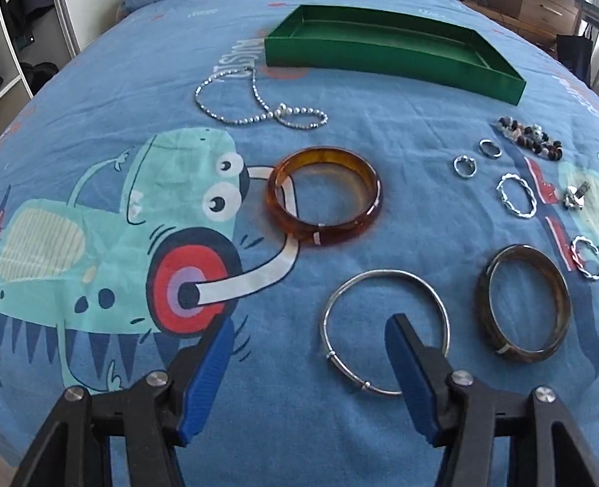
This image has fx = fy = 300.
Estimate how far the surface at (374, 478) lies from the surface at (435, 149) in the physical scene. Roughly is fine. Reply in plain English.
About 9 inches, straight-line.
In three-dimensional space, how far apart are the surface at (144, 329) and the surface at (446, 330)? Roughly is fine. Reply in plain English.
7 inches
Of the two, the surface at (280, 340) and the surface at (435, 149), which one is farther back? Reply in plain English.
The farther one is the surface at (435, 149).
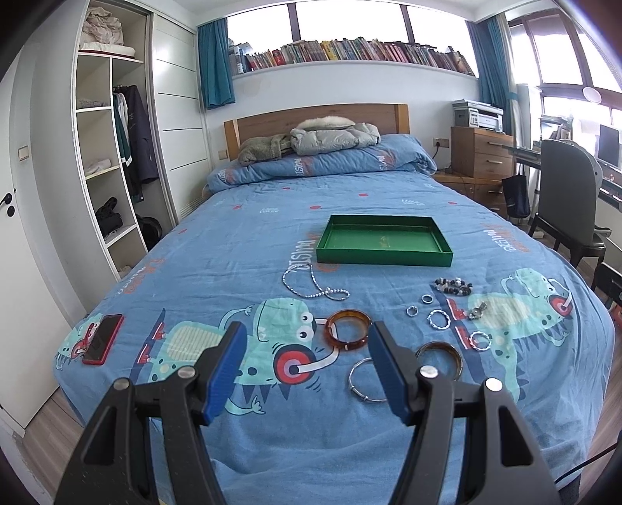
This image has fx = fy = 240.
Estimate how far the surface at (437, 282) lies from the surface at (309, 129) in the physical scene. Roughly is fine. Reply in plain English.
About 58 inches, straight-line.
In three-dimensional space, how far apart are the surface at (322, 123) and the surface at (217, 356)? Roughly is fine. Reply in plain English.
67 inches
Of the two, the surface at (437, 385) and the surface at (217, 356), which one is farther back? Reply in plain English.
The farther one is the surface at (217, 356).
